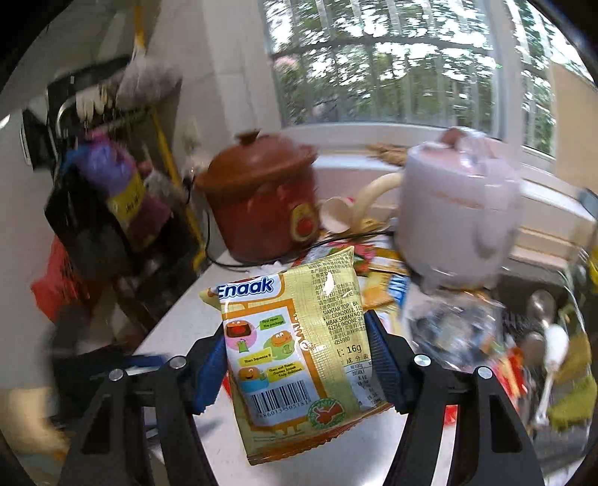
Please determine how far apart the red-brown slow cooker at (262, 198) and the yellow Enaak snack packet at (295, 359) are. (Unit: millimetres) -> Estimated: 288 mm.
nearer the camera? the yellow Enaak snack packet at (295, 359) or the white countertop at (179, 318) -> Going with the yellow Enaak snack packet.
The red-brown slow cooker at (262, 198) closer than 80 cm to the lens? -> Yes.
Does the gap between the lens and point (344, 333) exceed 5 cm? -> Yes.
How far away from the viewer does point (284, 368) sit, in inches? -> Estimated at 4 in.
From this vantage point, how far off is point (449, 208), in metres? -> I'd estimate 0.22 m.
